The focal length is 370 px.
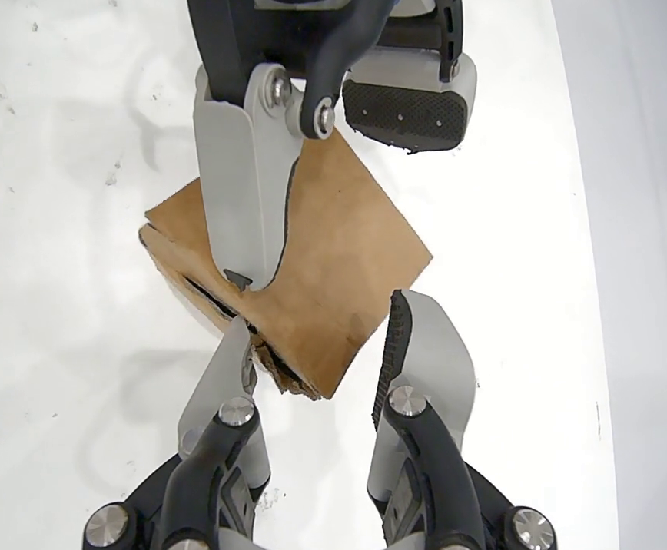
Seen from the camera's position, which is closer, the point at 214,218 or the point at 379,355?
the point at 214,218

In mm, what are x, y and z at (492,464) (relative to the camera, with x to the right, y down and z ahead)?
(118, 146, 263)

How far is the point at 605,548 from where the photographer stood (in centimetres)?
30.5

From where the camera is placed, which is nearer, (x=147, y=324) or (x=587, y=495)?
(x=147, y=324)

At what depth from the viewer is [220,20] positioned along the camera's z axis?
7.9cm

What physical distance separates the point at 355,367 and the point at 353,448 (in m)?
0.052

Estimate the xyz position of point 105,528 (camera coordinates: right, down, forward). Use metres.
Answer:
(-0.043, 0.047, 0.062)

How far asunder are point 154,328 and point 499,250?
24.1 centimetres

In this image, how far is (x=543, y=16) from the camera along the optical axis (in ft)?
1.076

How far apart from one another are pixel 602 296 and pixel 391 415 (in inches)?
65.42

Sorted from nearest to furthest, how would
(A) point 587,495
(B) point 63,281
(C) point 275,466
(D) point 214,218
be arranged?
(D) point 214,218
(B) point 63,281
(C) point 275,466
(A) point 587,495

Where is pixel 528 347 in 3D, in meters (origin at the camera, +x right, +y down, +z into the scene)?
(0.151, 0.060, 0.286)

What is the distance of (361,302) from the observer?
0.139m

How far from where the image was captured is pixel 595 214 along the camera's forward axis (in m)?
1.413

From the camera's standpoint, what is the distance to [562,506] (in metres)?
0.288

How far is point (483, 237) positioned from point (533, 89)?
141 millimetres

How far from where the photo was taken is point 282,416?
0.689ft

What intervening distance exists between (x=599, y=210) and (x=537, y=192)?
4.673 ft

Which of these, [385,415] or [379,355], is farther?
[379,355]

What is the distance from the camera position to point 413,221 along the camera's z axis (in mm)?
256

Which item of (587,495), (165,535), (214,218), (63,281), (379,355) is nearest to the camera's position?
(165,535)

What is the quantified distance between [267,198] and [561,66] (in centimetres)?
35.7

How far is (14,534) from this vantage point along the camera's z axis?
0.157 metres
